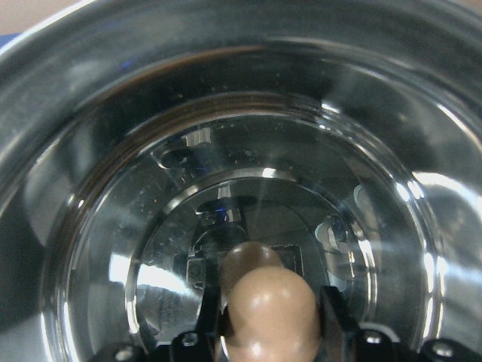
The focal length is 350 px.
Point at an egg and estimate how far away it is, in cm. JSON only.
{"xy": [273, 327], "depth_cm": 13.7}
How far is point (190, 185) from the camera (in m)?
0.180
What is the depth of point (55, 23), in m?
0.092
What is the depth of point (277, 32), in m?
0.116
